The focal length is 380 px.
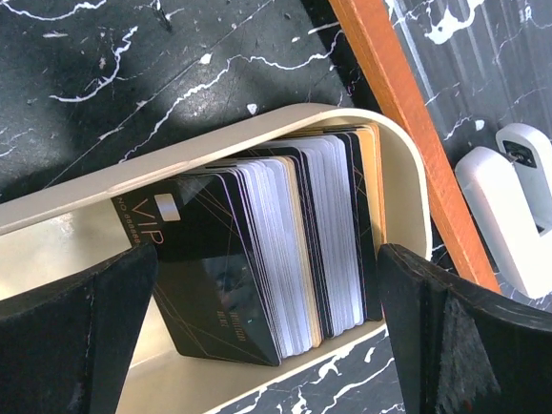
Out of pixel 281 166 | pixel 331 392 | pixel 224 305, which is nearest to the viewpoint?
pixel 281 166

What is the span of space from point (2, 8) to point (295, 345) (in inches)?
6.18

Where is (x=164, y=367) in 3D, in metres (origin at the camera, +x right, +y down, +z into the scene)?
(-0.052, 0.075, 0.177)

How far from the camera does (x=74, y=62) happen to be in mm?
136

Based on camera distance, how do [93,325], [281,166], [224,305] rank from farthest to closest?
[224,305] → [281,166] → [93,325]

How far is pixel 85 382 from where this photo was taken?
0.306 feet

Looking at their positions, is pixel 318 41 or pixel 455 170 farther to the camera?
pixel 455 170

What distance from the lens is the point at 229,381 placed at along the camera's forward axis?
160 millimetres

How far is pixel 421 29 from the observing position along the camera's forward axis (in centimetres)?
17.0

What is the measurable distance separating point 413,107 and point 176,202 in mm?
104

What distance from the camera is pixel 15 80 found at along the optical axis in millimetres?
133

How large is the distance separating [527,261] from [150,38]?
0.716 ft

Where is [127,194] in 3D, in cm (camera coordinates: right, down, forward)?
(-5.7, -0.5, 14.4)

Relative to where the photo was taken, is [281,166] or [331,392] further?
[331,392]

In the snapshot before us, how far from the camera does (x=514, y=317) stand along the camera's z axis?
0.228ft

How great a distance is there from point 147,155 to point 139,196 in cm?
1.7

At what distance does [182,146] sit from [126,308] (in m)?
0.061

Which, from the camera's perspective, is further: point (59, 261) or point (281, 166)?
point (59, 261)

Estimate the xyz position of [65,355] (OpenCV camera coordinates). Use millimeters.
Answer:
(-47, 33, 85)

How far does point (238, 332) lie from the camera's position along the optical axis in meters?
0.149

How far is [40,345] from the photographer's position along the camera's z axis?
76mm

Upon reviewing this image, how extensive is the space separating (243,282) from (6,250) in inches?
3.79

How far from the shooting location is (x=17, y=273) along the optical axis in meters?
0.154
